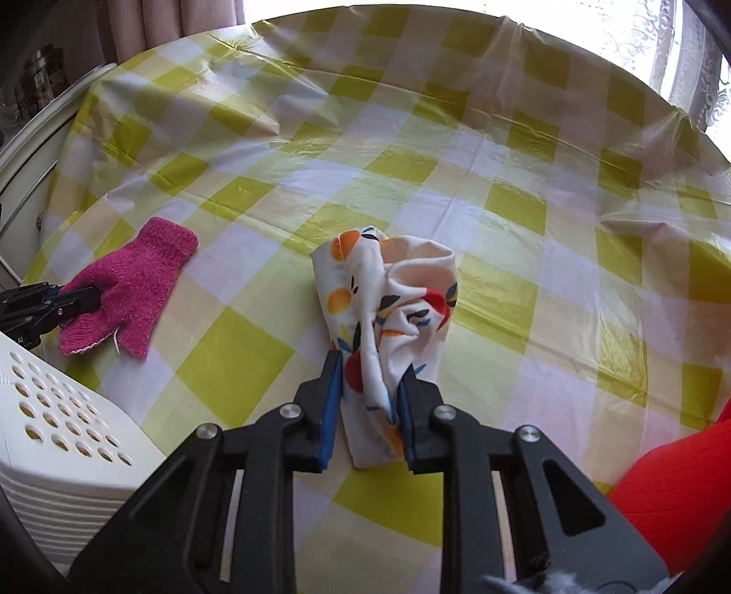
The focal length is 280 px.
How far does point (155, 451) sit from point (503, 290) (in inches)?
9.05

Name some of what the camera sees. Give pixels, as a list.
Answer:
- white perforated plastic basket (50, 434)

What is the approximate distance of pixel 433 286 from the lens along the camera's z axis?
0.388ft

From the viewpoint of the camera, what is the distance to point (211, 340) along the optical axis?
14.4 centimetres

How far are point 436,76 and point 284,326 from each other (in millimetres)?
319

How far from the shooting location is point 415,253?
0.126 m

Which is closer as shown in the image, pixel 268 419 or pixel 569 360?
pixel 268 419

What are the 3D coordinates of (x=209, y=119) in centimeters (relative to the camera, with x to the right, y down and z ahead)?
(-19.1, -19.9, 25.4)

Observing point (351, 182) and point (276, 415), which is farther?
point (351, 182)

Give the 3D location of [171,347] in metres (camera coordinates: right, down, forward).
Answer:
(-0.123, 0.039, 0.140)

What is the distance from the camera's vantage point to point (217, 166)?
0.260 m

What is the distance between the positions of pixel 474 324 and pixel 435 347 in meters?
0.044

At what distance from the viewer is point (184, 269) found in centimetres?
17.6

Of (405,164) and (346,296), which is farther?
(405,164)

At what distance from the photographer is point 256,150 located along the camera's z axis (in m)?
0.274

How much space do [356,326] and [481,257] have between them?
108mm

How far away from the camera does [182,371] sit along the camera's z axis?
132 millimetres

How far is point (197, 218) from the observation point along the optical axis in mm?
211
